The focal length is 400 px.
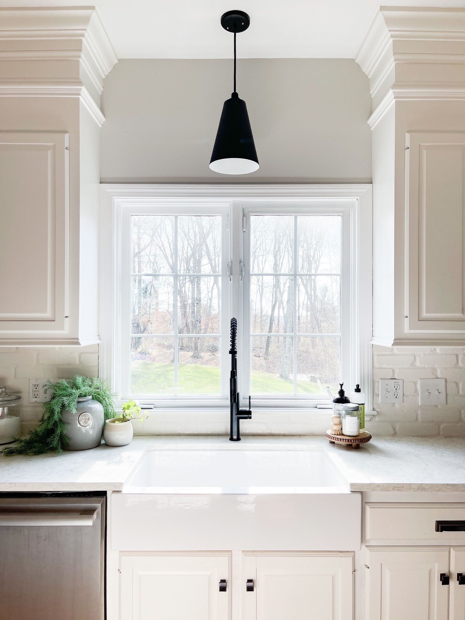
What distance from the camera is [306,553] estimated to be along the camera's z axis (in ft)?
4.56

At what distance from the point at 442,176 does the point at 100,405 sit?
1.74 metres

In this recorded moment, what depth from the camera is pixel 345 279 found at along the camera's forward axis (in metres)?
2.03

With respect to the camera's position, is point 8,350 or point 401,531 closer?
point 401,531

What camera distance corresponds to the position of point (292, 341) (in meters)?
2.04

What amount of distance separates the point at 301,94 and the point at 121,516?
1968 millimetres

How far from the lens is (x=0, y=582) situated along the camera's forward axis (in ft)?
4.45

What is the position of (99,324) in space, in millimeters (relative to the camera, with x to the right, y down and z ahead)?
(-645, 69, 1950)

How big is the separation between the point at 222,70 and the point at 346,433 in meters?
1.77

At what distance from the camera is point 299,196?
1.95 metres

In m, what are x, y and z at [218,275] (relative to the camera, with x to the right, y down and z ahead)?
(-0.07, -0.17, 2.04)

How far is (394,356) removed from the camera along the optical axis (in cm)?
195

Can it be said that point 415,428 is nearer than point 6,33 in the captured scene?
No

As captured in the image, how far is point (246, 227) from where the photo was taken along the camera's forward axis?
203 cm

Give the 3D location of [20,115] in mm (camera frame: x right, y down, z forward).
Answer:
(-867, -794, 1648)

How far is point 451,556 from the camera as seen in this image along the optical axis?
1.39 metres

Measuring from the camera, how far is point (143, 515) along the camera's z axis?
1.39 m

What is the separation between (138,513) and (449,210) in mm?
1655

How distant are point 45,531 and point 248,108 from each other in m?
1.94

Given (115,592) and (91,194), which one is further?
(91,194)

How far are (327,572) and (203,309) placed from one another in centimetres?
122
